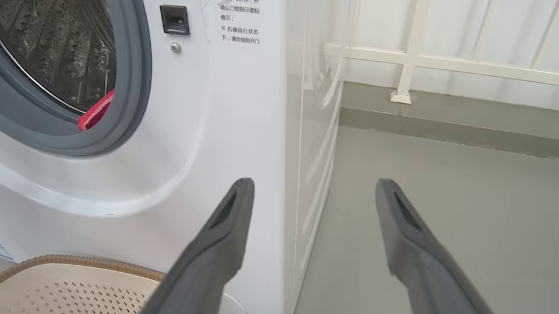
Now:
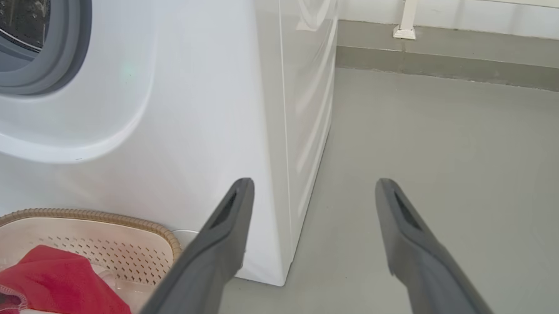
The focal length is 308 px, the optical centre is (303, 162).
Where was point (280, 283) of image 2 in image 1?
out of view
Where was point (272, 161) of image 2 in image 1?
[285, 227]
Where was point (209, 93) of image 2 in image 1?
[238, 172]
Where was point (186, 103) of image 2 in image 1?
[217, 177]
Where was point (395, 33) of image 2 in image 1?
[392, 97]
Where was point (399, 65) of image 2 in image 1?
[395, 127]
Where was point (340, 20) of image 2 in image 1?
[344, 83]
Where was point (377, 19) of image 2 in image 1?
[376, 82]
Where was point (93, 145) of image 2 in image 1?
[124, 202]
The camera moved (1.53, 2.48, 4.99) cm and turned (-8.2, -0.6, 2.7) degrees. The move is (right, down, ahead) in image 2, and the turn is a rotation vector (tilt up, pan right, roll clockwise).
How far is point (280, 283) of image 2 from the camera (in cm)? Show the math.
In image 1: out of view, so can't triangulate
Depth by eye ≈ 45.3 cm
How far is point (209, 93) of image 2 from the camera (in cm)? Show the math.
In image 1: (238, 172)
Lens distortion: small
Corrected for the turn = (238, 172) rotated by (8.2, 0.6, -2.7) degrees = (241, 131)
Shift in y = 131 - 93 = 38 px
Pixels from centre = 131 - 162 = -31 px
Depth = (focal length * move down - pixels from centre * move ahead) / shift = (308 * 2.48 - (-31) * 4.99) / 38 = (763.84 - (-154.69)) / 38 = 918.53 / 38 = 24.2 cm
